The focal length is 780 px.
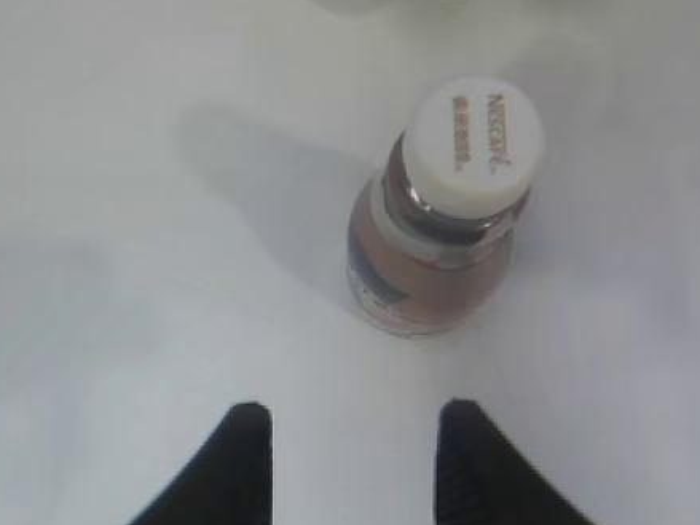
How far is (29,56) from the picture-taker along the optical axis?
1.188ft

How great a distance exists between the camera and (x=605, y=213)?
0.35 meters

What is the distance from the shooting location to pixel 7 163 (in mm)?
351

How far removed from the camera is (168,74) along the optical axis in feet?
1.19

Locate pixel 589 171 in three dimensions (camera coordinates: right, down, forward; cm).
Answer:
(10.6, -4.1, 35.2)

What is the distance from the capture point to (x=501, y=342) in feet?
1.10

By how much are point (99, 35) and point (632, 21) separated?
0.814ft

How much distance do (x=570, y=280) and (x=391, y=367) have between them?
3.39 inches

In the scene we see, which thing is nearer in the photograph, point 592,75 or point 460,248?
point 460,248

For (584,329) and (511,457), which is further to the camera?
(584,329)

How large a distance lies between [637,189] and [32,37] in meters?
0.28

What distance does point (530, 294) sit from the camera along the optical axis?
0.34 metres

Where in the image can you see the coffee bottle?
(442,216)

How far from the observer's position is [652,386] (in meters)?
0.33

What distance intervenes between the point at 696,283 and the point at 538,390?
8.3cm

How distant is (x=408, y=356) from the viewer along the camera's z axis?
33.3 cm

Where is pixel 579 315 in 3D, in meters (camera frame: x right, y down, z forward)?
(0.098, 0.022, 0.337)
